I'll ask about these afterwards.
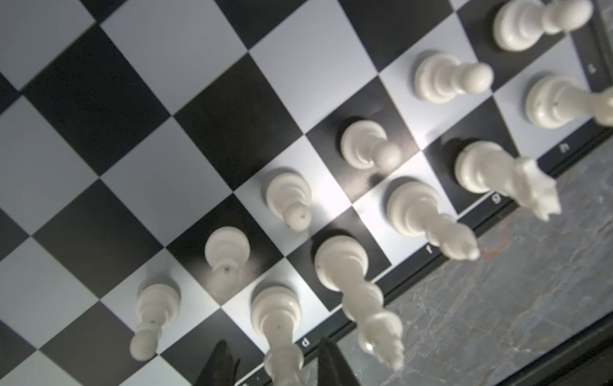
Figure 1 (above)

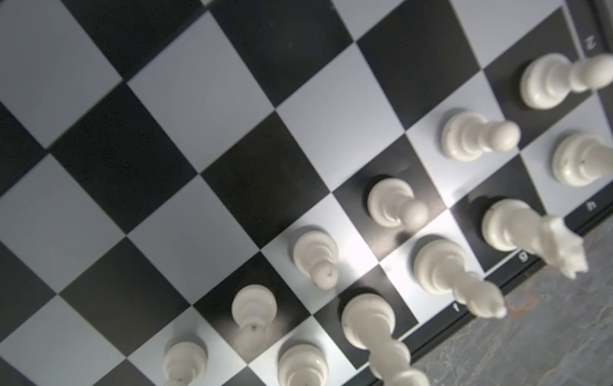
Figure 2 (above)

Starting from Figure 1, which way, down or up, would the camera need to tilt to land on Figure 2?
up

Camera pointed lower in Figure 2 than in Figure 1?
no

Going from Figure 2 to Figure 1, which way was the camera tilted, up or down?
down

